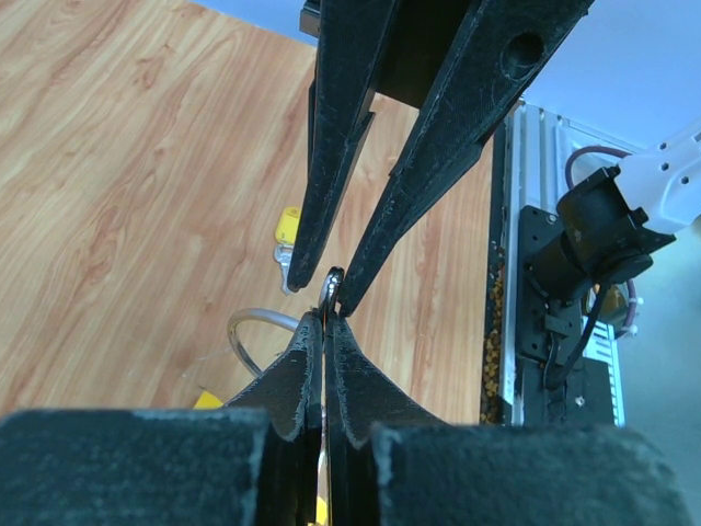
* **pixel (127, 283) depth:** 40.0 centimetres
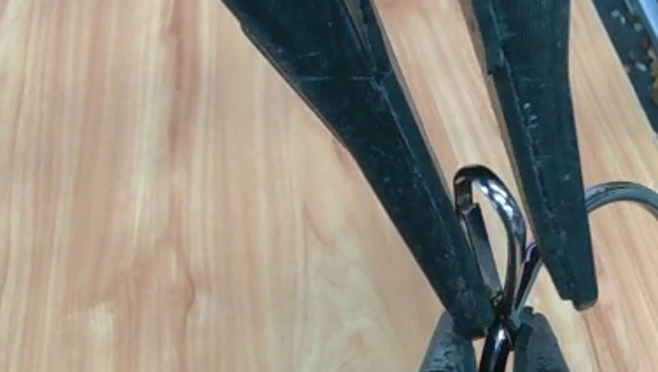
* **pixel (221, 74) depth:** 49.0 centimetres
